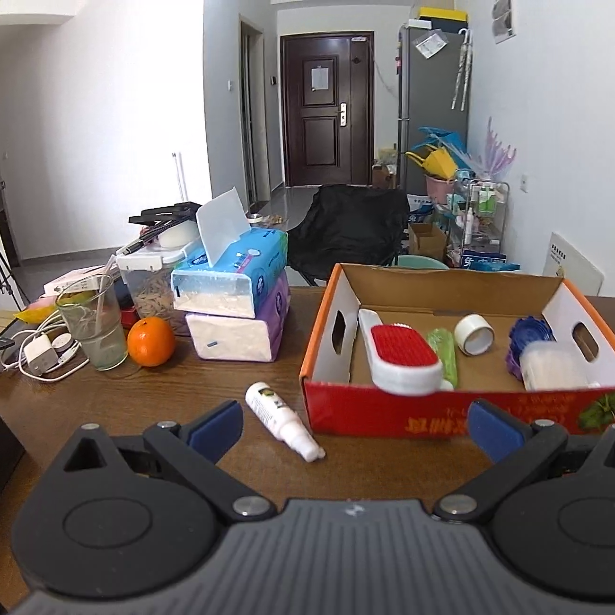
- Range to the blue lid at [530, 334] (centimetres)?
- Looking through the camera, the blue lid at [530, 334] is about 37.2 cm away.
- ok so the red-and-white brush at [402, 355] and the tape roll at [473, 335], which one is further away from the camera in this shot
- From the camera's viewpoint, the farther of the red-and-white brush at [402, 355] and the tape roll at [473, 335] is the tape roll.
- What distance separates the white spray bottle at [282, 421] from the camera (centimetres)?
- Seen from the camera, the white spray bottle at [282, 421] lies at a depth of 30.3 cm.
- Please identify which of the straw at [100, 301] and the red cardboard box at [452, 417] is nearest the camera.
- Comparing how far the straw at [100, 301] and the red cardboard box at [452, 417] are from the camera, the nearer is the red cardboard box.
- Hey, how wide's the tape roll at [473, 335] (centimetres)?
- To grasp the tape roll at [473, 335], the gripper must open about 4.6 cm.
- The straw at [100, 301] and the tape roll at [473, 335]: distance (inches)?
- The Euclidean distance from the straw at [100, 301] to the tape roll at [473, 335] measures 18.2 in.
